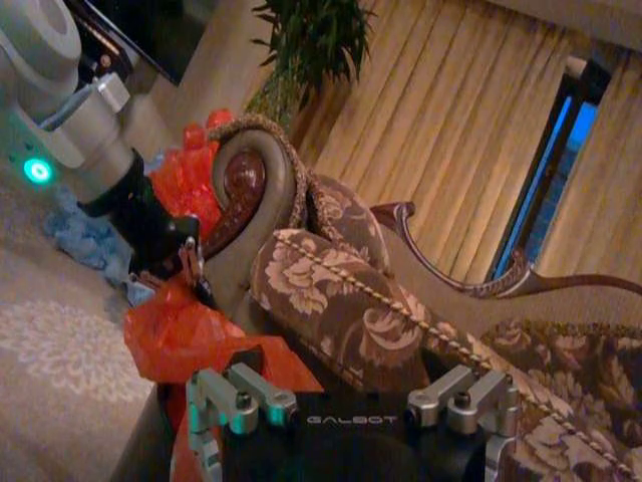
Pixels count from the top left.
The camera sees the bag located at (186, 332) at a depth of 36.5 centimetres.
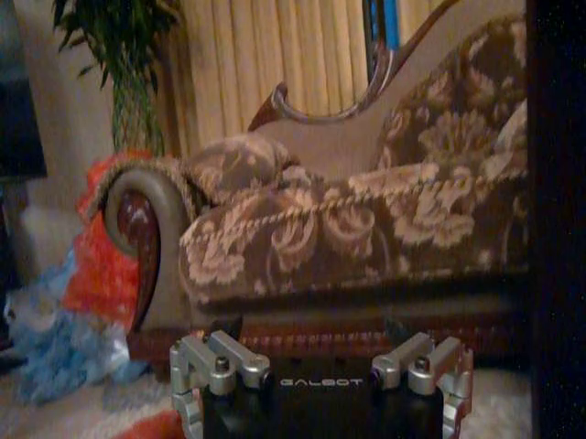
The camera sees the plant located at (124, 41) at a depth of 184.9 centimetres.
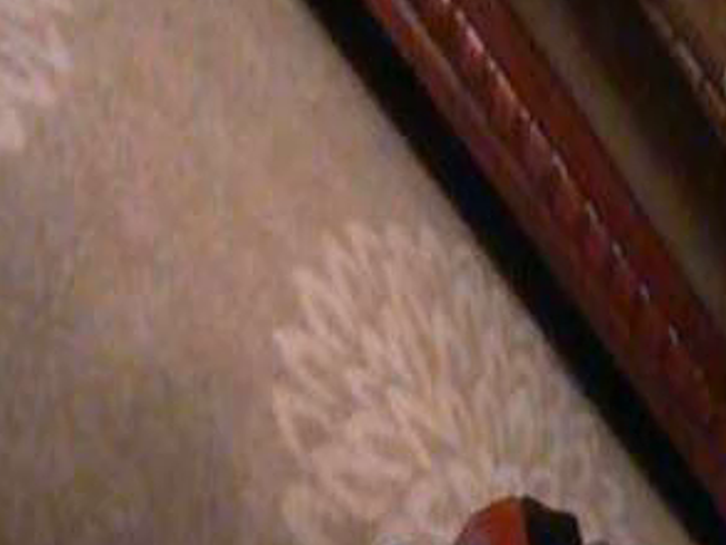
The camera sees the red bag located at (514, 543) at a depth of 18.1 centimetres.
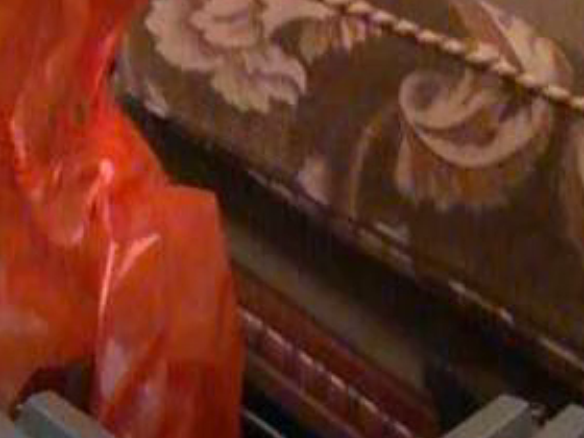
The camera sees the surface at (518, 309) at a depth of 64.3 centimetres.
